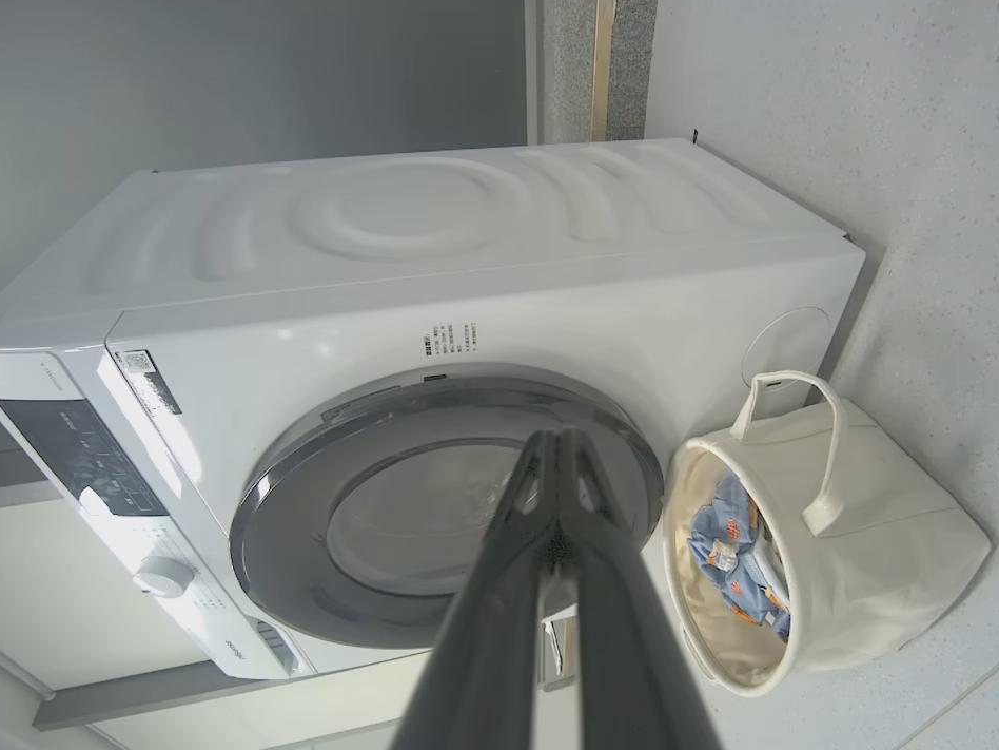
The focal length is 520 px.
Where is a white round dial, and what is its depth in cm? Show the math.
Pixel: (162, 577)
Edge pixels: (138, 570), (187, 585)
Size in the image = √((187 - 138)² + (585 - 570)²) = 51 px
Real size ≈ 4.9 cm
Depth = focal length · real size / size in the image = 520 · 4.9 / 51 = 50.0 cm
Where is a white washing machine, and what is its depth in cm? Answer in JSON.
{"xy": [274, 363], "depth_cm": 39.3}
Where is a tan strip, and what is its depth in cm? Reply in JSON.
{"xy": [598, 108], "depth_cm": 75.6}
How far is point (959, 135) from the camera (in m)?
0.369
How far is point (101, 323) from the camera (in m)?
0.380
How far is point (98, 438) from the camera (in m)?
0.418
